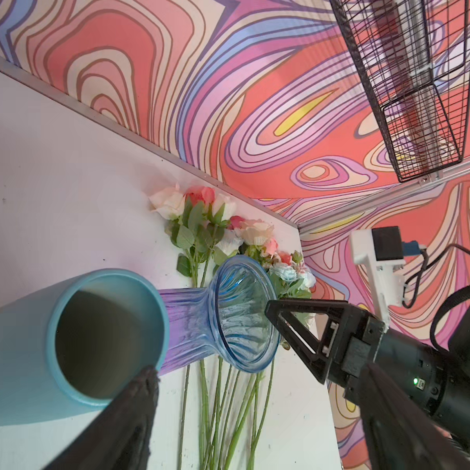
Was the camera aimed too far left to have the teal ceramic cylinder seen at <43, 359> centred?
A: yes
B: no
-> B
A time-of-flight sensor at the camera times light round trips. Which gives the longer round trip: the teal ceramic cylinder seen at <43, 359> or the white flower seen at <169, 199>?
A: the white flower
B: the teal ceramic cylinder
-> A
Starting at the camera, which would the arm touch after the longer straight move, the teal ceramic cylinder seen at <43, 359> or the white flower seen at <169, 199>?
A: the teal ceramic cylinder
B: the white flower
-> B
